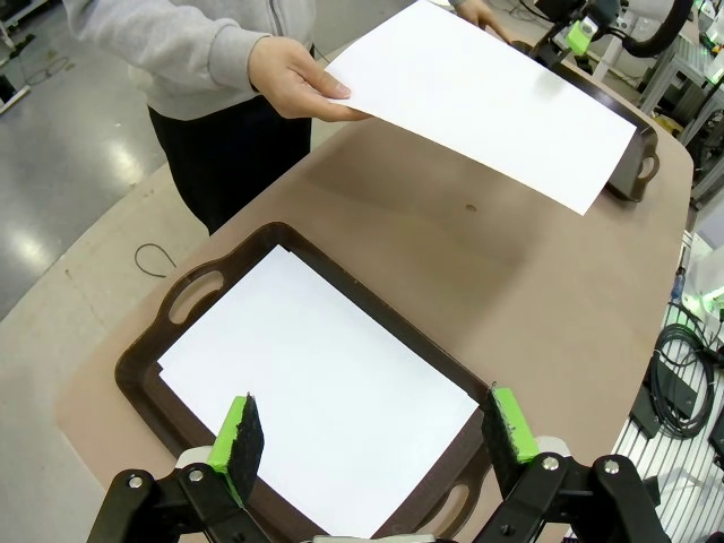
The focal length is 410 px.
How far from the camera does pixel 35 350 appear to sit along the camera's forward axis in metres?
1.256

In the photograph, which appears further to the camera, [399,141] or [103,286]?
[103,286]

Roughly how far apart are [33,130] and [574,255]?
2.762m

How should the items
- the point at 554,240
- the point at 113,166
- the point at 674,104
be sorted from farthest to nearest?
the point at 674,104 → the point at 113,166 → the point at 554,240

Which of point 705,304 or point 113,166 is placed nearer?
point 705,304

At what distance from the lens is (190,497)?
7.7 centimetres

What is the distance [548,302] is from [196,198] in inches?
27.44

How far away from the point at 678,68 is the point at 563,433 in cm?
200.5

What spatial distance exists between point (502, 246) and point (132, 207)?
1.597 meters

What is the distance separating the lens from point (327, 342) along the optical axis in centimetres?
46.5

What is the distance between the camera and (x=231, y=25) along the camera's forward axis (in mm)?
382

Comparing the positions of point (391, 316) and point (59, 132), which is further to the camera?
point (59, 132)

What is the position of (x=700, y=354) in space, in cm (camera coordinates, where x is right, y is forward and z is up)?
(72.4, 63.4, -17.7)

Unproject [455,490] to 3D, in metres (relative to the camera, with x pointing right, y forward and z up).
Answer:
(0.106, 0.397, -0.241)

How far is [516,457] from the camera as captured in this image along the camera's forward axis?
0.100m

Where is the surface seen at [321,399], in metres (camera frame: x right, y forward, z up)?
(-0.041, 0.435, -0.142)

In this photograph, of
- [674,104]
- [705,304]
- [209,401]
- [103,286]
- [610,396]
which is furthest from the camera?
[674,104]

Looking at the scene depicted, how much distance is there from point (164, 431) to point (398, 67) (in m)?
0.475

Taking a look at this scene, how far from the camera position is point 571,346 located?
48.7 centimetres

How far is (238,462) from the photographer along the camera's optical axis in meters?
0.102

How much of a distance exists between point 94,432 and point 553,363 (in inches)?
22.90

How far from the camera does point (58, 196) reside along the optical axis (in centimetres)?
159.9

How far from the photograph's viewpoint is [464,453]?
16.42 inches
